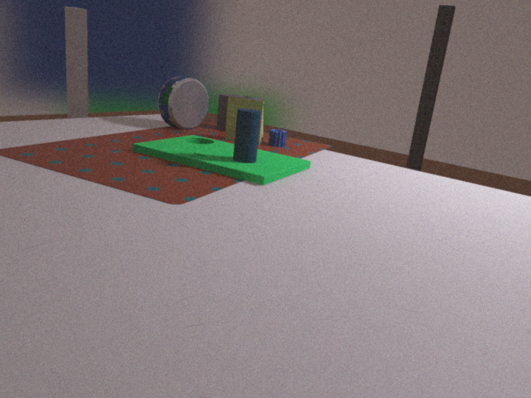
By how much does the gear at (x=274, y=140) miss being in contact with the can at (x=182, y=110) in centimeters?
13.4
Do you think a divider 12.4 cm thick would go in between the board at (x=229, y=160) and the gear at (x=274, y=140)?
No
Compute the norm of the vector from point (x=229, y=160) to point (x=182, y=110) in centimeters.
23.9
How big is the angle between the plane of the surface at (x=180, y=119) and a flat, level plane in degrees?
89
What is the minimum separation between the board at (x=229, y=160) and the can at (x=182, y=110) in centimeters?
7.8
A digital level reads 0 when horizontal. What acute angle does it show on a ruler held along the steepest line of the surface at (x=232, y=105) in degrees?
90
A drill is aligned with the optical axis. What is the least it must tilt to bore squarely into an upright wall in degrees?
17
